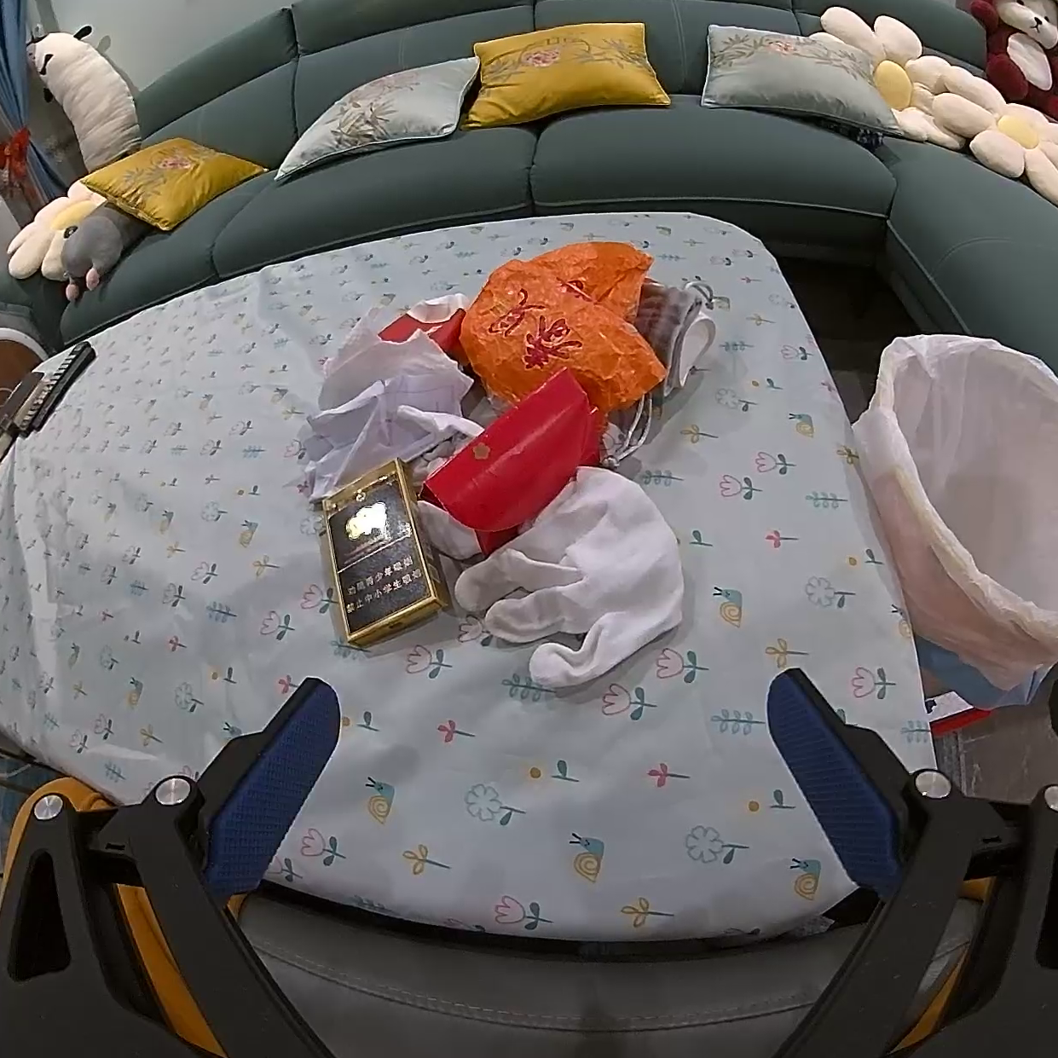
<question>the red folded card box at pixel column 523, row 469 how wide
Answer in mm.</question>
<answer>About 47 millimetres.</answer>
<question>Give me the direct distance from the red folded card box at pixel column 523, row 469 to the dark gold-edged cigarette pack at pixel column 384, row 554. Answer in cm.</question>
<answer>About 8.7 centimetres.</answer>
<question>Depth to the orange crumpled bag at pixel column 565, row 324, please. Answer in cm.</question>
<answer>About 28.1 centimetres.</answer>
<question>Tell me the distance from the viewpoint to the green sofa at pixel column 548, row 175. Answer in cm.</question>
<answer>About 77.3 centimetres.</answer>
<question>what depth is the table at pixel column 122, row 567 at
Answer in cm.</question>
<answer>About 30.3 centimetres.</answer>
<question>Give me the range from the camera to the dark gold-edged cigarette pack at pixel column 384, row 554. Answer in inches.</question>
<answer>About 10.3 inches.</answer>
